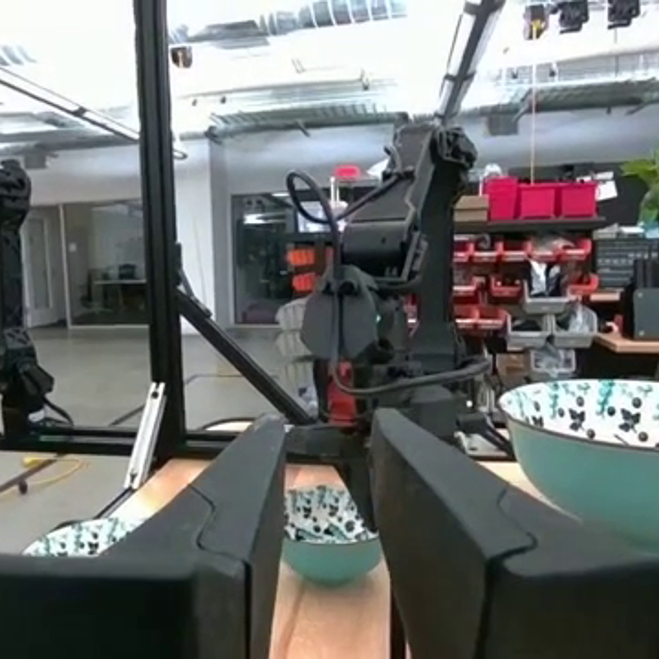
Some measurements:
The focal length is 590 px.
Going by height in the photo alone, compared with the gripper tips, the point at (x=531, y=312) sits higher.
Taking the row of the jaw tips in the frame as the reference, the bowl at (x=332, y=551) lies below it.
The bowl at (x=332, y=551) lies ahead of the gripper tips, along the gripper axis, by 281 mm.
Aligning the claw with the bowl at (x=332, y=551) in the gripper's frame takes 43 mm right and 268 mm down.
